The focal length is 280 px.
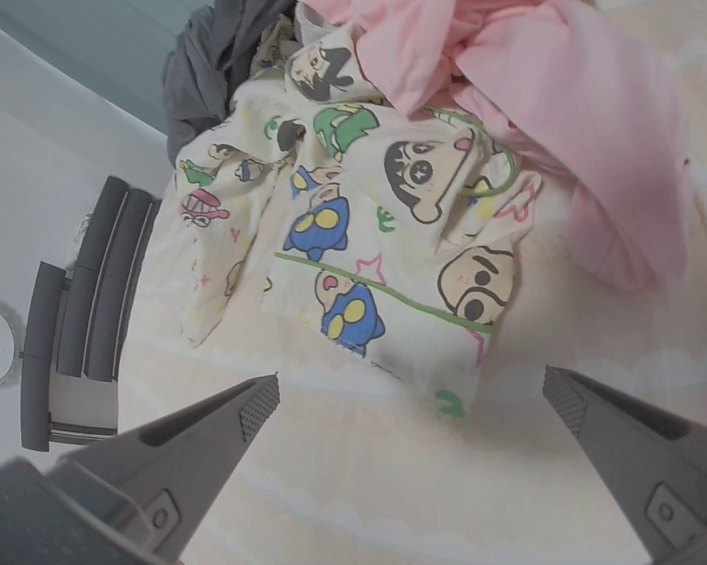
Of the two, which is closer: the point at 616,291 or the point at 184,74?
the point at 616,291

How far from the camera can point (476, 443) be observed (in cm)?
10.6

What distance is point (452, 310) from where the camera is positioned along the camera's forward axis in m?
0.125

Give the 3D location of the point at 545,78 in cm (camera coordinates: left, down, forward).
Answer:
(-6.2, -6.7, 6.5)

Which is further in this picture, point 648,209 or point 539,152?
point 539,152

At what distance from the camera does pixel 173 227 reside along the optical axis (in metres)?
0.450

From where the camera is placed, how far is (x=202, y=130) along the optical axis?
0.811 feet

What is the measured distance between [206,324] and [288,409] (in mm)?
123

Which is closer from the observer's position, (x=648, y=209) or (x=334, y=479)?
(x=648, y=209)

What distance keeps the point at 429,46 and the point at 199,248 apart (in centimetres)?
21.3

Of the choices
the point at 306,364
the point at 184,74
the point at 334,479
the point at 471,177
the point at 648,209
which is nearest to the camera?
the point at 648,209

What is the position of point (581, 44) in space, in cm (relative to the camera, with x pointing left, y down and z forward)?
(-7.6, -8.0, 5.5)

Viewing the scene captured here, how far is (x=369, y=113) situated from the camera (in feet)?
0.464

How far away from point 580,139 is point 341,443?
0.171m

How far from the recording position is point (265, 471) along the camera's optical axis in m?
0.178

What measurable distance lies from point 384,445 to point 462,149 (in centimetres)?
14.2

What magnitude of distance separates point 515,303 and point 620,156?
7.2cm

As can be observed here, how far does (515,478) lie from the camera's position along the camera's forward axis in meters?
0.093

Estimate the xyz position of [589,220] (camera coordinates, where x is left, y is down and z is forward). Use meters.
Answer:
(-0.080, -0.019, 0.075)

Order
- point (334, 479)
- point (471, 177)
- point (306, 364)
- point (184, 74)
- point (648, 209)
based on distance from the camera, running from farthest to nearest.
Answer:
point (184, 74) → point (306, 364) → point (334, 479) → point (471, 177) → point (648, 209)

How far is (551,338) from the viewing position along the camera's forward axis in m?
0.097

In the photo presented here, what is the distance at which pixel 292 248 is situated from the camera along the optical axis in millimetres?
181

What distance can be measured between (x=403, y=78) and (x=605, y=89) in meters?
0.092
